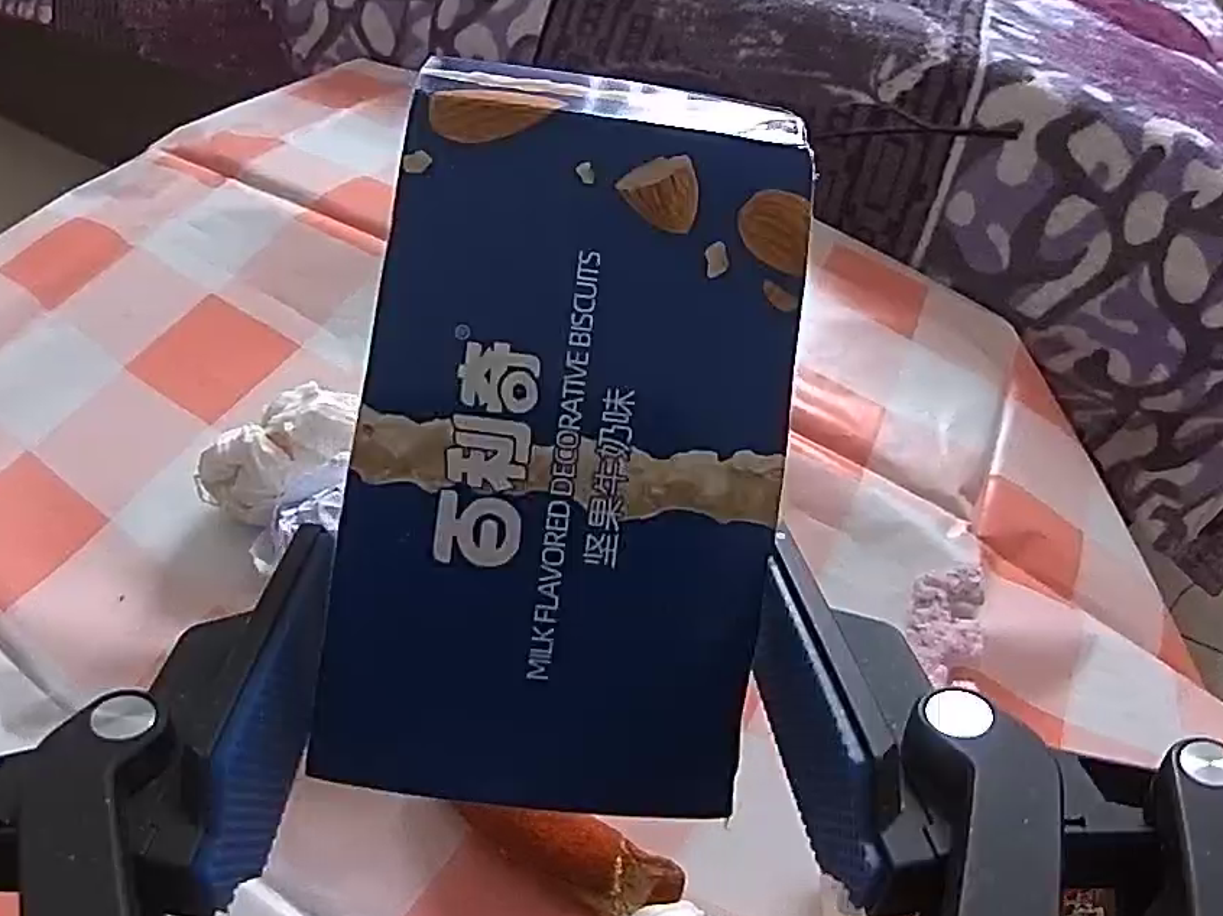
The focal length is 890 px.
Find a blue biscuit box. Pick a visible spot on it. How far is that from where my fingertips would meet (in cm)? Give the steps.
Where the fingertips would meet: at (540, 557), depth ≈ 13.1 cm
Blue biscuit box: at (563, 487), depth ≈ 10.6 cm
Ahead = object depth - fingertip depth = 10.6 - 13.1 = -2.5 cm
Right of the fingertips ≈ 0.3 cm
Down from the fingertips ≈ -1.5 cm
Distance = sqrt(ahead^2 + right^2 + down^2) = sqrt((-2.5)^2 + 0.3^2 + (-1.5)^2) = 2.9 cm
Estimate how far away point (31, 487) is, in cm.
30.1
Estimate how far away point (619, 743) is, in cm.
10.2
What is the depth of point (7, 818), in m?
0.06
